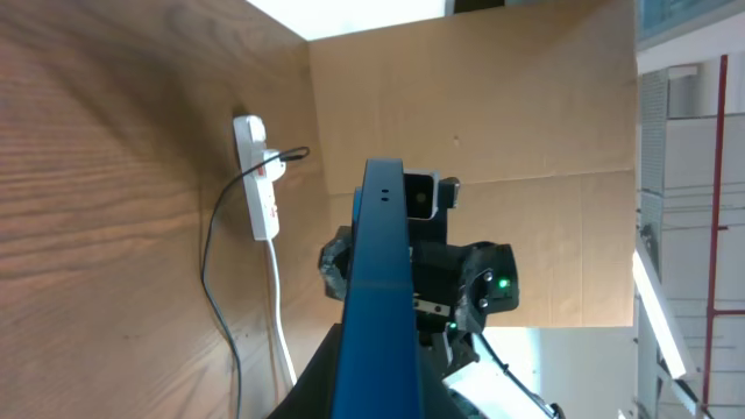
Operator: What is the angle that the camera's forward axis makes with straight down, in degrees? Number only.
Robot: 79
